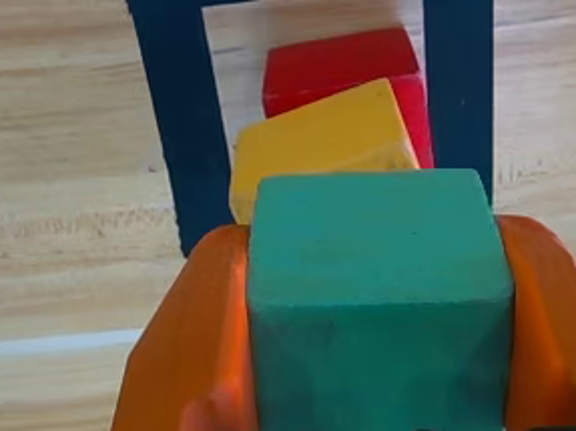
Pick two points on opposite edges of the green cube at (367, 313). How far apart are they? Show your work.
Physical span ≈ 3.9 cm
Endpoints: (252, 319), (511, 307)
Apparent span = √((511 − 252)² + (319 − 307)²) = 259 px
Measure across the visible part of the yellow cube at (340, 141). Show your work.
Physical span ≈ 3.8 cm
Endpoints: (234, 177), (401, 122)
Apparent span = √((401 − 234)² + (177 − 122)²) = 176 px
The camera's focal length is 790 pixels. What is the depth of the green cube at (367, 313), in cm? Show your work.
Depth = focal length × physical span / apparent span = 790 × 3.9 / 259 = 11.9 cm
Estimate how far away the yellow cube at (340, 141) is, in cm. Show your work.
Depth = focal length × physical span / apparent span = 790 × 3.8 / 176 = 17.1 cm
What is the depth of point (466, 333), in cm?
12.2
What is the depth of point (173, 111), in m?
0.24
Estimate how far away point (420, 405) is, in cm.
12.9
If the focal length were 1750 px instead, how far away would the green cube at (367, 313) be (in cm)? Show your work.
Depth = focal length × physical span / apparent span = 1750 × 3.9 / 259 = 26.4 cm
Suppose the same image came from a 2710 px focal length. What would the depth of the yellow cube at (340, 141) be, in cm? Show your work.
Depth = focal length × physical span / apparent span = 2710 × 3.8 / 176 = 58.5 cm
